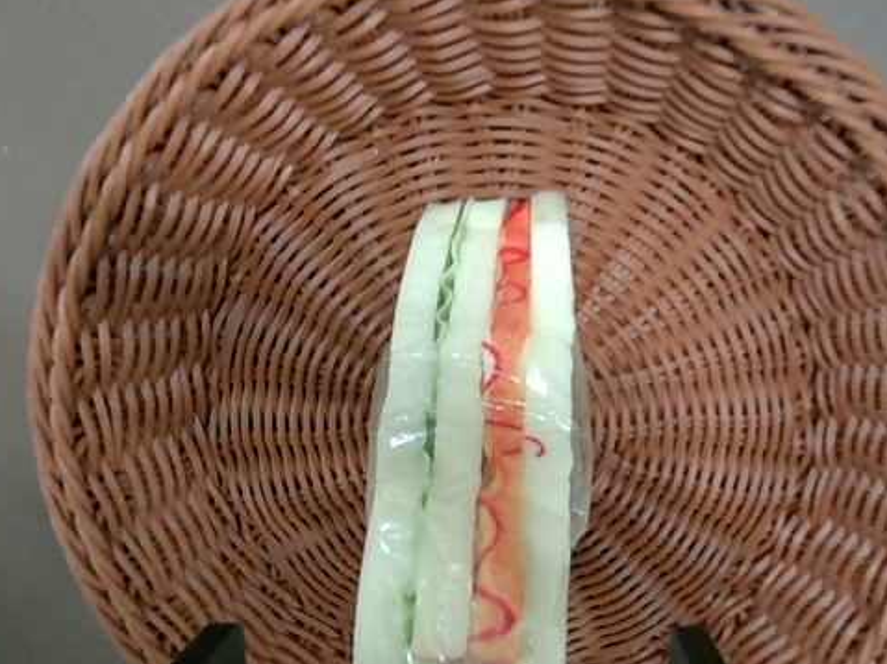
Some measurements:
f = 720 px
Question: Along the line the hand is pointing, how far ahead of the fingertips does the basket at pixel (784, 313) lie? In inches, please. Tell me briefly.
Answer: 3.9 inches along the approach axis.

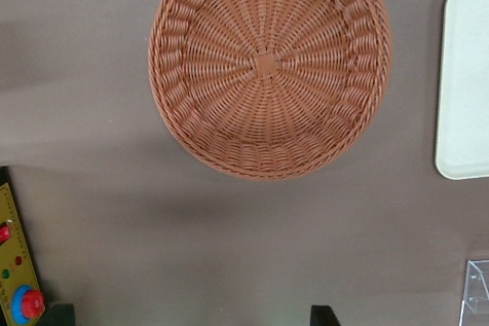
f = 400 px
Question: Along the line the hand is pointing, how far ahead of the fingertips does the basket at pixel (269, 57) lie? In inches, please. Tell me briefly.
Answer: 15.2 inches along the approach axis.

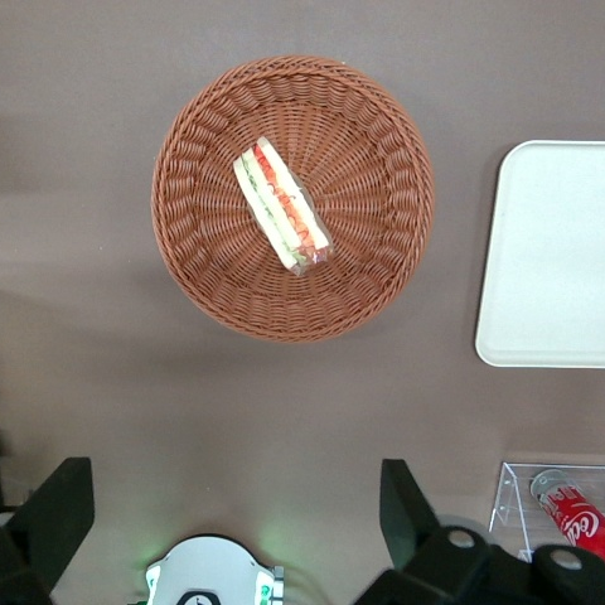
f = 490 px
Question: Along the line the hand is pointing, how far ahead of the fingertips does the basket at pixel (339, 131) lie? In inches, please. Tell me briefly.
Answer: 15.4 inches along the approach axis.

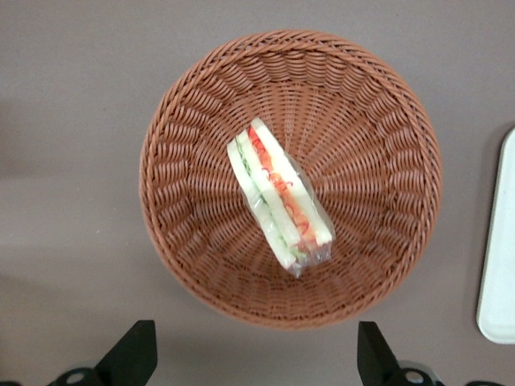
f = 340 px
Question: Along the line the hand is pointing, how far ahead of the fingertips does the basket at pixel (340, 110) lie? In inches, please. Tell me briefly.
Answer: 8.3 inches along the approach axis.

